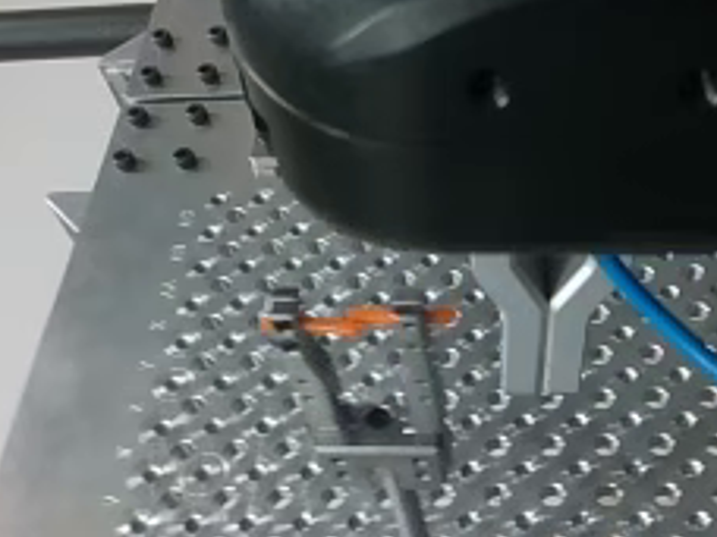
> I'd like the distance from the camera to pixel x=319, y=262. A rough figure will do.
About 42cm.
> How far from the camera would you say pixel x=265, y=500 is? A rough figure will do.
About 35cm.
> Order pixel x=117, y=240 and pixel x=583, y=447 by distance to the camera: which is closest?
Pixel x=583, y=447.
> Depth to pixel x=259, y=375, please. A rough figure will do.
About 39cm.
